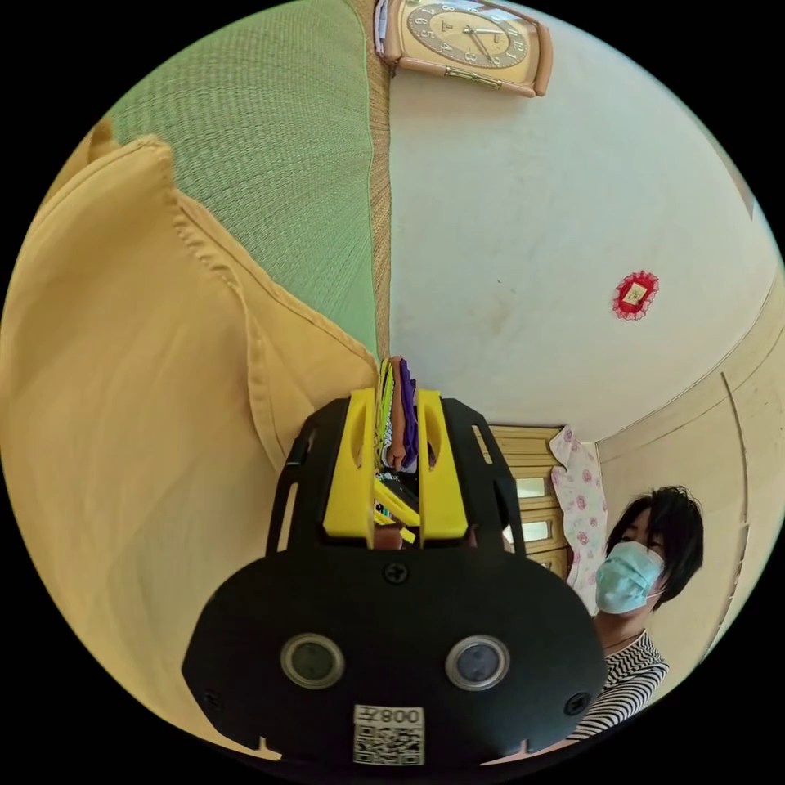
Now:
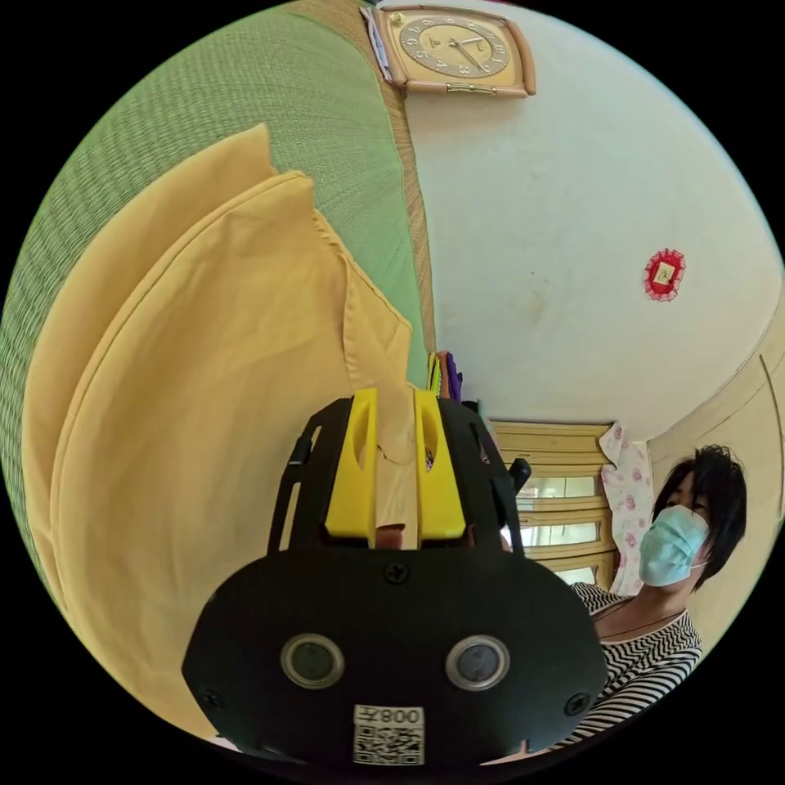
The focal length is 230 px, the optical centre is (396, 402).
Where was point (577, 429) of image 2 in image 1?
[528, 432]
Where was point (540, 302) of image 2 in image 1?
[503, 311]
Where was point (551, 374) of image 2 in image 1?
[506, 381]
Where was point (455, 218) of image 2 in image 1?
[423, 215]
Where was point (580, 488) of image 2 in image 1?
[531, 489]
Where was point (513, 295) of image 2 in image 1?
[475, 302]
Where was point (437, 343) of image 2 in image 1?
[391, 348]
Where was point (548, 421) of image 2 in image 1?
[499, 424]
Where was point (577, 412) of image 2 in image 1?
[529, 416]
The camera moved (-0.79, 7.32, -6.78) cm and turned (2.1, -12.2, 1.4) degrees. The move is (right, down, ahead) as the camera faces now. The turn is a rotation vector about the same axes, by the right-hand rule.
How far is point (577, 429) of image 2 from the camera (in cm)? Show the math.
In image 1: (528, 432)
Lens distortion: too large to triangulate
Estimated depth ≈ 182.1 cm
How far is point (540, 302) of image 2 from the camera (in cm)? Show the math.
In image 1: (503, 311)
Lens distortion: too large to triangulate
Estimated depth ≈ 90.7 cm
